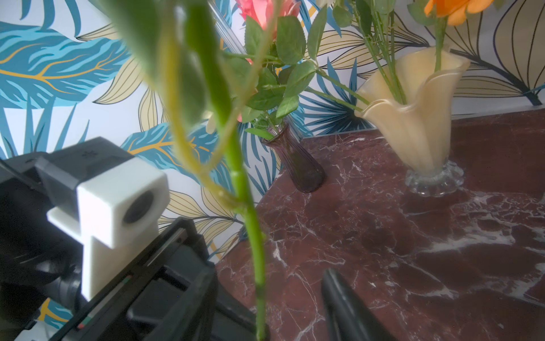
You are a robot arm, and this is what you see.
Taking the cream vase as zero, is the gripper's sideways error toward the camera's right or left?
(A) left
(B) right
A
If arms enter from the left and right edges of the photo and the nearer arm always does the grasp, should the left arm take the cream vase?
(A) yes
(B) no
B
